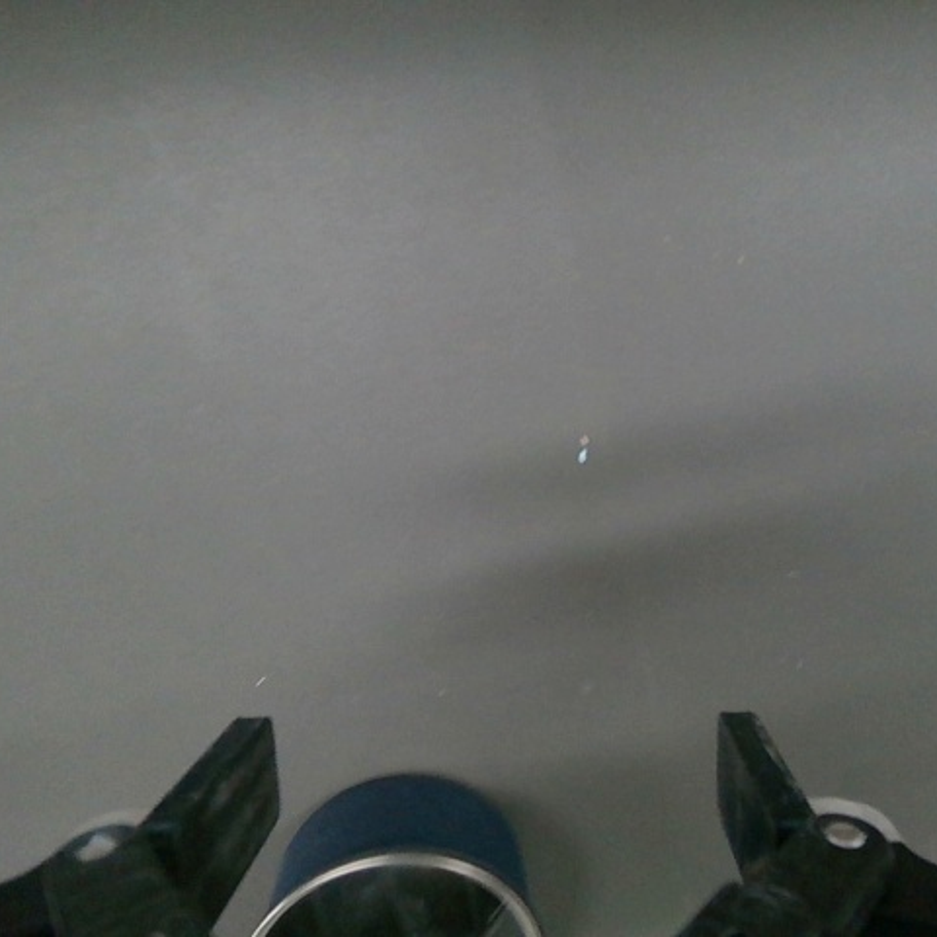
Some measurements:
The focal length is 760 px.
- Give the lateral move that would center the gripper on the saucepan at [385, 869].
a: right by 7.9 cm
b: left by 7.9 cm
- b
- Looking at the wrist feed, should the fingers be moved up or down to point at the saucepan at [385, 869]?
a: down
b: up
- a
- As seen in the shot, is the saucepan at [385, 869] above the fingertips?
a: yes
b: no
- b
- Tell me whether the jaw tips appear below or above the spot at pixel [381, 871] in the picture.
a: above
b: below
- a
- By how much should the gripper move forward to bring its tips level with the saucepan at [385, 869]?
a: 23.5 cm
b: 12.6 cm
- a
